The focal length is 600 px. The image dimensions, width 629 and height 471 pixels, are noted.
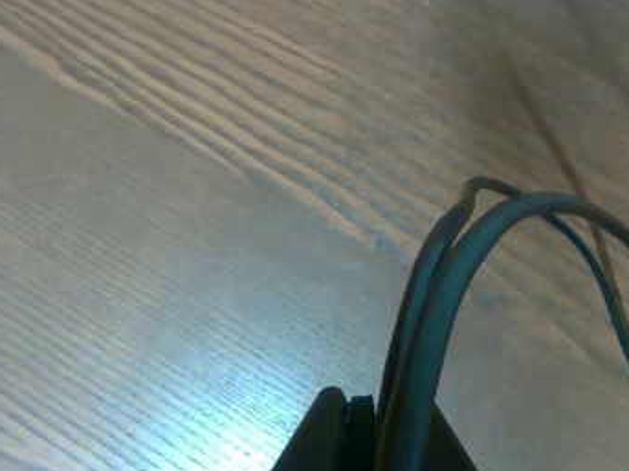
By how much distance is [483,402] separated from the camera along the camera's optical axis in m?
0.31

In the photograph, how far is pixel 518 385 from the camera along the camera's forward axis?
30.9 centimetres

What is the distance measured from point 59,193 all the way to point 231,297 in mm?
113

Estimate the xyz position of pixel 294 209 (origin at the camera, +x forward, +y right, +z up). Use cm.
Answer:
(32.8, -1.0, 1.4)

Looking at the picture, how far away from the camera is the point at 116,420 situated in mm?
334

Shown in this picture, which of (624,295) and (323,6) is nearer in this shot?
(624,295)

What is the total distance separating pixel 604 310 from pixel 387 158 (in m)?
0.14

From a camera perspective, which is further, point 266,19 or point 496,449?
point 266,19

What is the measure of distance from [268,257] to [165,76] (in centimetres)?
11.8

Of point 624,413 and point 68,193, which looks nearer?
point 624,413

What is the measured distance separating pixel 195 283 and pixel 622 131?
0.812 feet

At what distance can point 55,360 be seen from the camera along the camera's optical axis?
33.9 centimetres

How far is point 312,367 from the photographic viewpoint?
322 millimetres

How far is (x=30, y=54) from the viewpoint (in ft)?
1.15

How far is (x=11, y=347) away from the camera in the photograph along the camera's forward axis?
0.34m

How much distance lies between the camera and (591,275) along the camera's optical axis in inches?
12.08

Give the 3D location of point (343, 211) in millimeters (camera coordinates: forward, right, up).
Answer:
(325, 17, 13)

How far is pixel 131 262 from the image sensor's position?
33.7cm

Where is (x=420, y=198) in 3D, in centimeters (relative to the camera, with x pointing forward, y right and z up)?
(32.0, 5.8, 2.0)

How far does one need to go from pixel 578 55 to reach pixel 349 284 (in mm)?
179

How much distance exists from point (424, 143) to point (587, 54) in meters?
0.10
